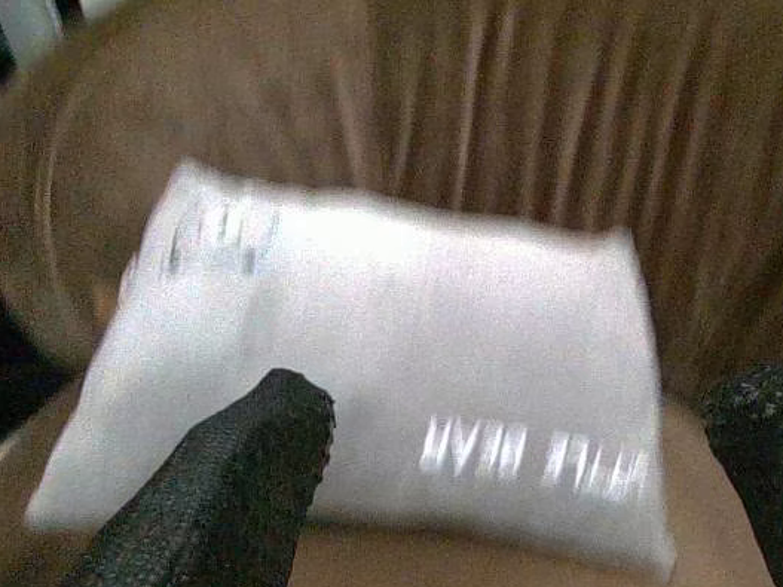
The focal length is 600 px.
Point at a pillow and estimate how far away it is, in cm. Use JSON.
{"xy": [480, 348], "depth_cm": 39.0}
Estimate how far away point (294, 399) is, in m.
0.092
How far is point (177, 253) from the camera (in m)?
0.411
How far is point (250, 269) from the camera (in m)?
0.400
